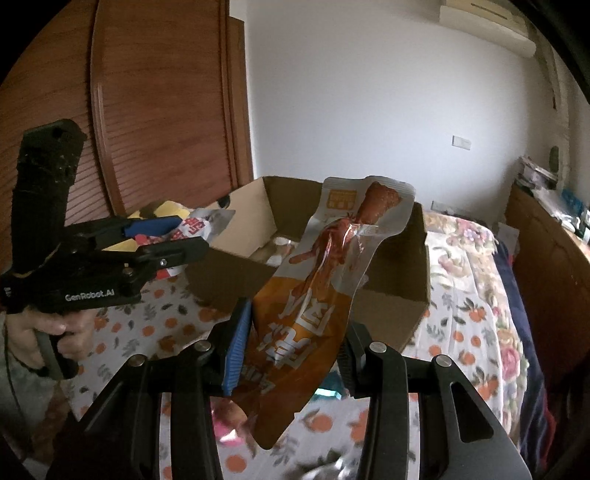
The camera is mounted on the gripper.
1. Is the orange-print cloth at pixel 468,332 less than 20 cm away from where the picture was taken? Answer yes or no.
No
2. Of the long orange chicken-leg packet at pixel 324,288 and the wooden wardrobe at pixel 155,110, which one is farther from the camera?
wooden wardrobe
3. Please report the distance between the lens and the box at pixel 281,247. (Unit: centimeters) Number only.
41.6
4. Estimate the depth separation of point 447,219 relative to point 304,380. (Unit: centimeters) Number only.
92.2
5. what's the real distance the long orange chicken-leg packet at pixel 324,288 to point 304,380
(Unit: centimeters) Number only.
4.5
